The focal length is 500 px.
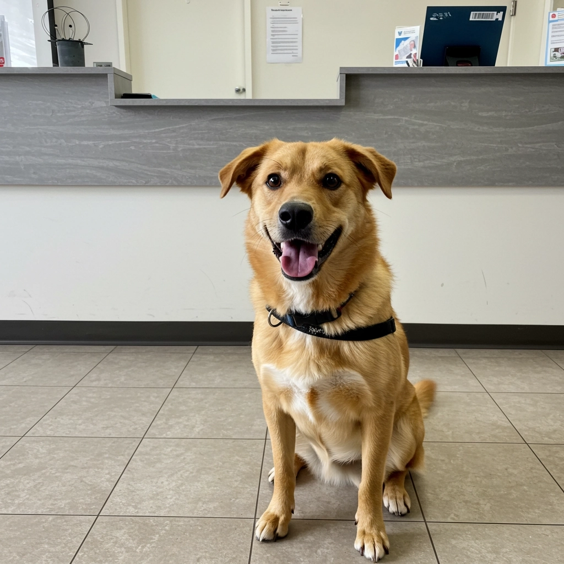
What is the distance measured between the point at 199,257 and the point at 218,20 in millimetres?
2683

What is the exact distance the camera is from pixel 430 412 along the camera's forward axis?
6.74 feet

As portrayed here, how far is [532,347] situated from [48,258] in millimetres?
2711

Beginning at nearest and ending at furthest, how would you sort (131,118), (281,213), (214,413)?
(281,213), (214,413), (131,118)

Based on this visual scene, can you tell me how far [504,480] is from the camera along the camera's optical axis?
1.60 metres

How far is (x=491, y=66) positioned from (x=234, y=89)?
2.60 meters

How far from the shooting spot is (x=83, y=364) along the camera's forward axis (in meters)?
2.57

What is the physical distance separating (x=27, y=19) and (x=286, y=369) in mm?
4441

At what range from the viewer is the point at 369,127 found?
2.49 m

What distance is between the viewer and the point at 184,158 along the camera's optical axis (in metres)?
2.56

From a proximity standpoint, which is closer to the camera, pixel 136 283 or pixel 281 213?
pixel 281 213

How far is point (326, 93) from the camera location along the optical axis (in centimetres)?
452

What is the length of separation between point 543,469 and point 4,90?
9.46ft

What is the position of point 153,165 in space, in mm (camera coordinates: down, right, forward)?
(-603, -663, 2582)

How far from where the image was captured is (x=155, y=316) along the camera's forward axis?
2.80m

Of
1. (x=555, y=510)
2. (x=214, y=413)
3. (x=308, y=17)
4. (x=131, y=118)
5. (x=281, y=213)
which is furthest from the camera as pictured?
(x=308, y=17)

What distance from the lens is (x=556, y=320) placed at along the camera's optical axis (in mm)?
2699

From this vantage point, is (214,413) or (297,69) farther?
(297,69)

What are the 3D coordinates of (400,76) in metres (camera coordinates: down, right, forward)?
(-1.00, 0.57, 2.42)

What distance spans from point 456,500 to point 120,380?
62.1 inches

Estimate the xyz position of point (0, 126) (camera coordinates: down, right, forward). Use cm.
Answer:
(-79, -144, 254)

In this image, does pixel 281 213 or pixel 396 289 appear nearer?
pixel 281 213

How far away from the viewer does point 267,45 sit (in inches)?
173
